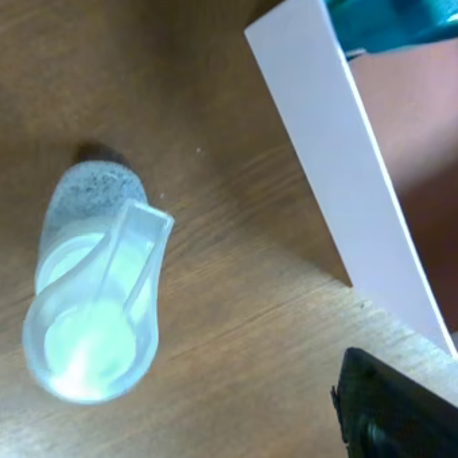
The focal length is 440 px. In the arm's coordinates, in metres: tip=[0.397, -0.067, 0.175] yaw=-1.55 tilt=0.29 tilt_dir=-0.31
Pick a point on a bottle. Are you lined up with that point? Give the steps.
Bottle: at (395, 11)
Spot straight below the gripper: (154, 328)
Error right in the picture ~ 0.083 m
Error up in the picture ~ 0.093 m
Picture right, in the arm's axes = (cos(yaw), sin(yaw)) = (cos(-1.55), sin(-1.55)) = (0.021, -1.000)
Picture up, in the arm's axes = (-sin(yaw), cos(yaw)) = (1.000, 0.021)
Move = error right * picture right + error up * picture up = 0.083 * (0.021, -1.000) + 0.093 * (1.000, 0.021) = (0.095, -0.081) m
Target = tip + move = (0.397, -0.067) + (0.095, -0.081) = (0.492, -0.148) m
Distance to move = sqrt(0.095**2 + (-0.081)**2) = 0.125 m
Lined up (within 0.02 m)? 0.125 >= 0.02, so no
